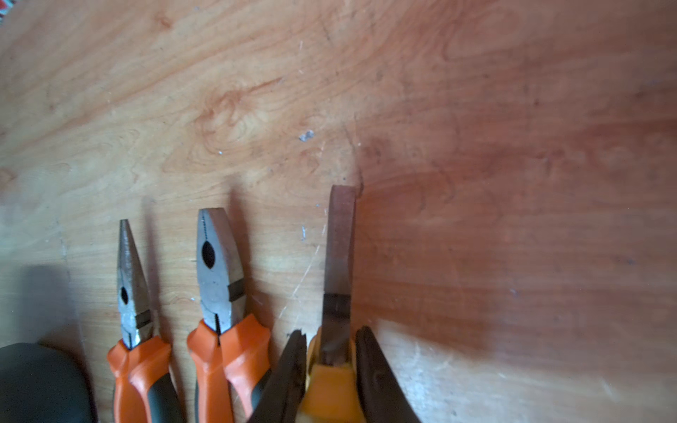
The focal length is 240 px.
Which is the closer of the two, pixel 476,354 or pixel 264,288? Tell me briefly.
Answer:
I'd say pixel 476,354.
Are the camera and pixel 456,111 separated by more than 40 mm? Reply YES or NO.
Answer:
YES
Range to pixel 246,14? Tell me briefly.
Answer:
Estimated at 122 mm.
